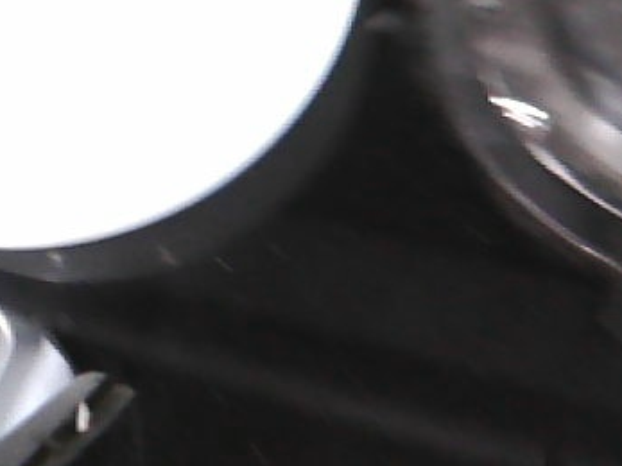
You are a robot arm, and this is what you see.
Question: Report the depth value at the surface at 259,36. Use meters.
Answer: 0.266 m.

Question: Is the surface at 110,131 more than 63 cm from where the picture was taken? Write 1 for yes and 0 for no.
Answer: 0

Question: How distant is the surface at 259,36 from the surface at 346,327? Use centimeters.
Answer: 9.1 cm.

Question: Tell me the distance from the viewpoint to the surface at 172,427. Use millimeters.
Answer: 252 mm.

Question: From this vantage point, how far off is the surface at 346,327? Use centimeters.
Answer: 25.3 cm.

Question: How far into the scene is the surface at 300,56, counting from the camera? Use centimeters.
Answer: 26.0 cm.

